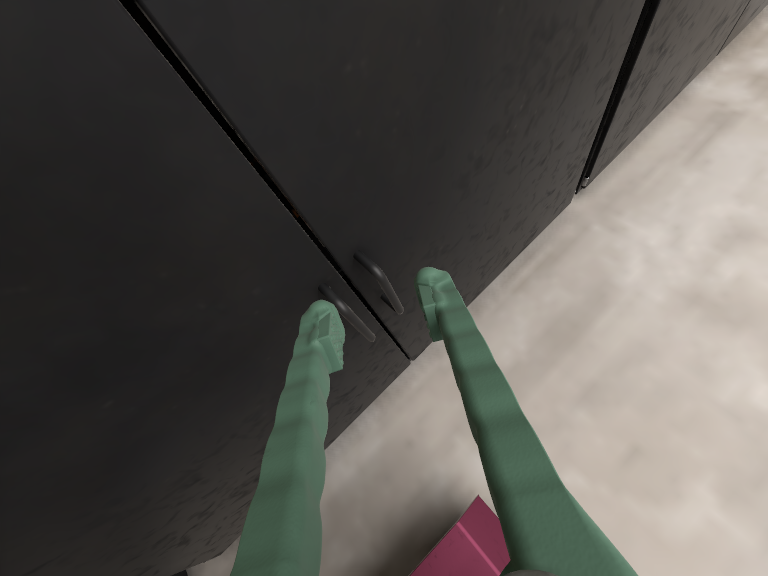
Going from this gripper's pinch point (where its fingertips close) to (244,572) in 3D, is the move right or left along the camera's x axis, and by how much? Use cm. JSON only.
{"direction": "left", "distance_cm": 2.2}

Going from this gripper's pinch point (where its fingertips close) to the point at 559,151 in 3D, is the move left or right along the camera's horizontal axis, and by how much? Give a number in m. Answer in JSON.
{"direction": "right", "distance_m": 0.328}

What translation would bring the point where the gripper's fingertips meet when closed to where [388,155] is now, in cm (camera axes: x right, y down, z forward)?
(0.7, -14.1, 14.9)

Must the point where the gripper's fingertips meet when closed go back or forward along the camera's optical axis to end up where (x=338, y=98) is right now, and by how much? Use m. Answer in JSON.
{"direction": "forward", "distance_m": 0.078}

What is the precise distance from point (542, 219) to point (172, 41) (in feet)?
2.597

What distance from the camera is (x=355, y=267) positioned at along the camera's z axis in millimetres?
400

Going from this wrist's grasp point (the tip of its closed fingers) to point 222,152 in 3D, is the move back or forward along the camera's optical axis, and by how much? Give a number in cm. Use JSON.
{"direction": "forward", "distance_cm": 4.6}

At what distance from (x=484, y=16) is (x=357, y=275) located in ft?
0.945

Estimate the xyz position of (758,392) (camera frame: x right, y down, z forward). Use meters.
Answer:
(0.720, 0.201, 0.625)

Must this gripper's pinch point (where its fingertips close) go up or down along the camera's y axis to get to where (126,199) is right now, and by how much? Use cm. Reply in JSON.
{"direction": "up", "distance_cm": 6.4}

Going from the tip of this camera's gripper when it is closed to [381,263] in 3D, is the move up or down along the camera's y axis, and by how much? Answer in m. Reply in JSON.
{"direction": "up", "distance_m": 0.043}

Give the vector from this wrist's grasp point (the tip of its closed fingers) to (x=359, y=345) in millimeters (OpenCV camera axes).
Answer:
(-38, 85, 366)

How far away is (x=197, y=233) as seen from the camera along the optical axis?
242 mm

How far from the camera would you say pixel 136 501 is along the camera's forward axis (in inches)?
15.47

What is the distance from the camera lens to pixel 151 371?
291 mm

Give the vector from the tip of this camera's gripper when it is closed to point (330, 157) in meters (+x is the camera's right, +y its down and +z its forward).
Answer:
(-0.043, -0.122, 0.106)

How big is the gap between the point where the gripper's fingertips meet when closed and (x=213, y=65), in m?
0.169

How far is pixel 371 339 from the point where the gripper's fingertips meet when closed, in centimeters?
28.0

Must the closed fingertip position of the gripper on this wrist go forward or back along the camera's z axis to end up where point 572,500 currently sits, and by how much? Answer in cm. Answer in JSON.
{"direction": "back", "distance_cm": 12.0}

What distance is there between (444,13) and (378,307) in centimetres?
35.2
